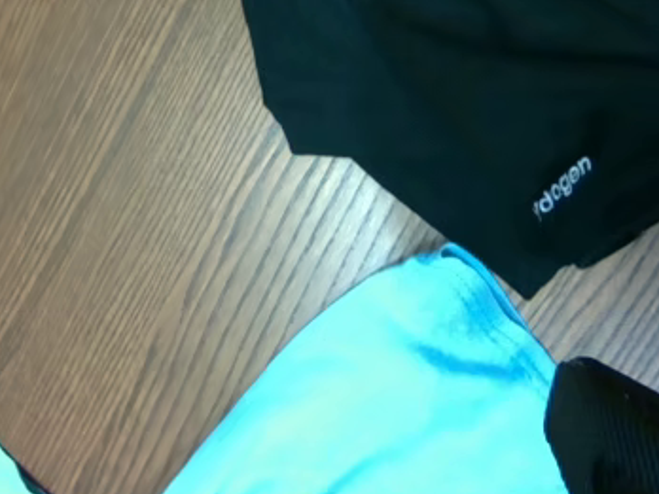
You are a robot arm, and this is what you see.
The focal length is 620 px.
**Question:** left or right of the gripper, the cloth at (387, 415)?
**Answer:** Right

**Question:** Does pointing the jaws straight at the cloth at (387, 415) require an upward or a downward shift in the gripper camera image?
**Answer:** Down

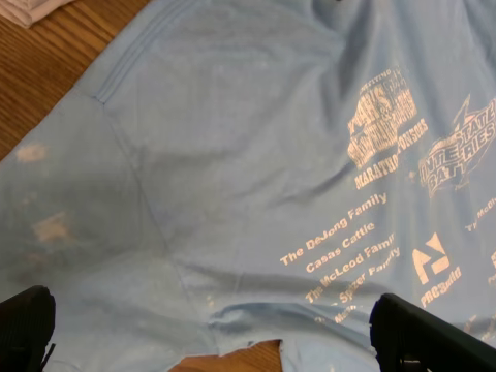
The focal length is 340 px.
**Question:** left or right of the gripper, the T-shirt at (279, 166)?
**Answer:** Right

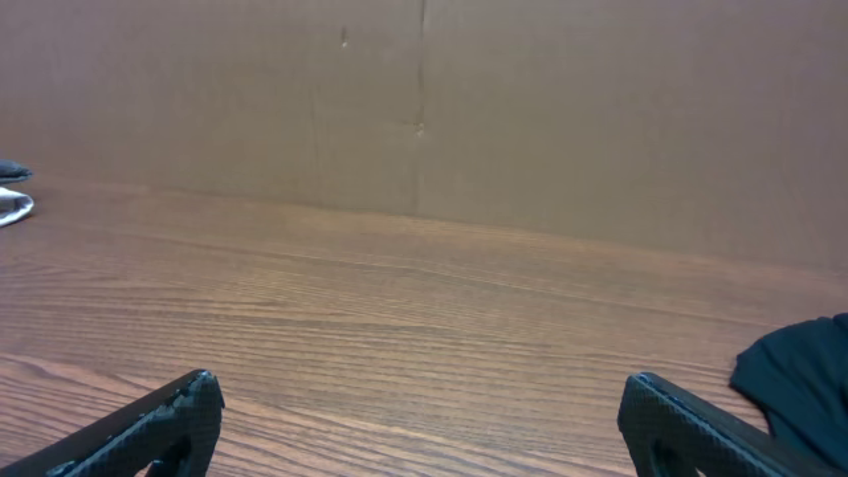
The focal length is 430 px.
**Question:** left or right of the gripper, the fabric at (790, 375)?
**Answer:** Right

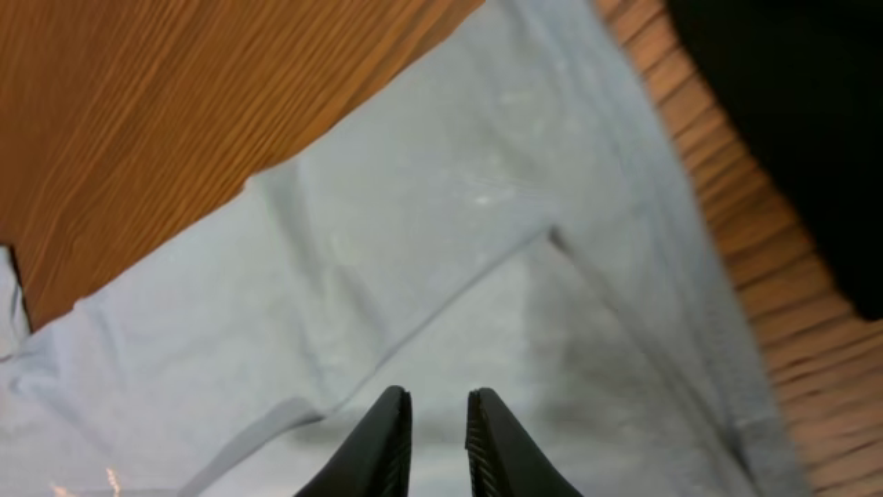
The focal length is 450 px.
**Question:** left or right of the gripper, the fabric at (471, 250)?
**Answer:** Right

